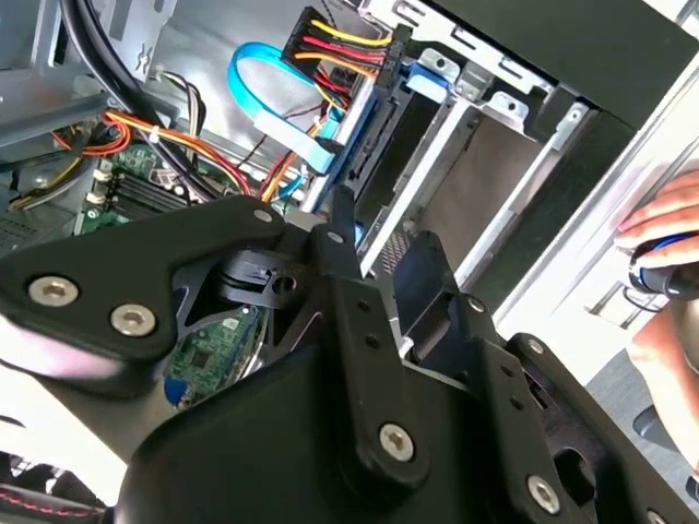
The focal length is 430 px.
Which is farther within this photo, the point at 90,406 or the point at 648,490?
the point at 648,490

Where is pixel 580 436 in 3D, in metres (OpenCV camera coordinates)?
(0.053, 0.040, 0.097)

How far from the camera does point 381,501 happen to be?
0.061m

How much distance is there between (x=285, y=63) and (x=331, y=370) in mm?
151

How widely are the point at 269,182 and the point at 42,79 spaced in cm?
13.0

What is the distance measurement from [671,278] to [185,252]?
0.401m

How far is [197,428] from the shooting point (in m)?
0.060

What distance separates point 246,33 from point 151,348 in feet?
0.988

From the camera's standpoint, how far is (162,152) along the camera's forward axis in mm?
259

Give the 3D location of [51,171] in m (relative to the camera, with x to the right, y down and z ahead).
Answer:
(-0.233, -0.069, 0.336)

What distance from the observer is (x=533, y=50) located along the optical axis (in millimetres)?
158

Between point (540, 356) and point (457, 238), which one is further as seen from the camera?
point (457, 238)

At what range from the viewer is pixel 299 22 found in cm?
17.4

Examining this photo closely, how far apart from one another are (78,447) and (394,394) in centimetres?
4.9

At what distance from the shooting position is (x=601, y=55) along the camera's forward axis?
159 millimetres

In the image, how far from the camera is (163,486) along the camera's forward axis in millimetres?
52

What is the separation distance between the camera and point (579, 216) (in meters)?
0.375

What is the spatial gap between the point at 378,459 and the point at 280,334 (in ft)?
0.178

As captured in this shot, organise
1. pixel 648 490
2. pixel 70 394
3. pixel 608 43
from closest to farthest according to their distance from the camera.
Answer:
pixel 70 394
pixel 648 490
pixel 608 43

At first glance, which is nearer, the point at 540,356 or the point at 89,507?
the point at 540,356

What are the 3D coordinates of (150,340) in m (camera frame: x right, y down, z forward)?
(-0.030, 0.012, 0.066)

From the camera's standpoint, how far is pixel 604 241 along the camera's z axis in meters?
0.387

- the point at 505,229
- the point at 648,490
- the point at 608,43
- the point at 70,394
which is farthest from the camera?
the point at 505,229
